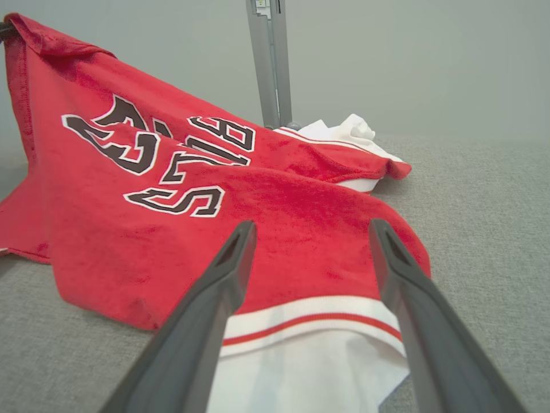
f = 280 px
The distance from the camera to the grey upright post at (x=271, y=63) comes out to 48.0 cm.
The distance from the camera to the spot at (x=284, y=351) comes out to 14.7 cm.
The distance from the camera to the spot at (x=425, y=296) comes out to 7.1 cm.
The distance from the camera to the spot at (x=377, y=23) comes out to 41.3 cm.
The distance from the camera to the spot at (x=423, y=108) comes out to 47.5 cm.
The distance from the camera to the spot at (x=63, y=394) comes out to 14.9 cm.
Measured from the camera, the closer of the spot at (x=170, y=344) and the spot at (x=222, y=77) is the spot at (x=170, y=344).
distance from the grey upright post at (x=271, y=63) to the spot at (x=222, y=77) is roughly 9.5 cm
